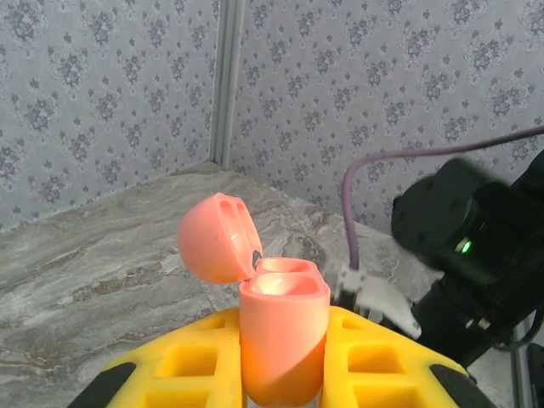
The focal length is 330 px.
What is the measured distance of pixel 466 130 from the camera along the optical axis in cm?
62.4

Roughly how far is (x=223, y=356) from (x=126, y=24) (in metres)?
0.666

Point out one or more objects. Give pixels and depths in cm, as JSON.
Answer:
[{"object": "orange charging case", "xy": [283, 336], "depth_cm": 6.9}]

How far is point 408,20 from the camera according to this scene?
618 millimetres

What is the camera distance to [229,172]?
33.41 inches

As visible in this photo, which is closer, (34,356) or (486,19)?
(34,356)

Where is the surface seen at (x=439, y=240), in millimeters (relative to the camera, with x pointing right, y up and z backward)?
(97, -21, -191)

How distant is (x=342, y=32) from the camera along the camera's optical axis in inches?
26.97

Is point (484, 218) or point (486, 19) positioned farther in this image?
point (486, 19)

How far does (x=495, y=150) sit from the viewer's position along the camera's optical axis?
2.001ft

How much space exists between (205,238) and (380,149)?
27.67 inches

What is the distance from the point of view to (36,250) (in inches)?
19.02

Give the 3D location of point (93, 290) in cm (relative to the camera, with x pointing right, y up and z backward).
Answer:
(-23.4, -11.4, -43.7)

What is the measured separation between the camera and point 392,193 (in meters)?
0.737

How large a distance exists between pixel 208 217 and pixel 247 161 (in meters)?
0.852

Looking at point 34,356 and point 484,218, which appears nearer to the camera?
point 484,218

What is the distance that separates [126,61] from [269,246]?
42.7cm

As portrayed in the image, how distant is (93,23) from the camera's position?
0.532m
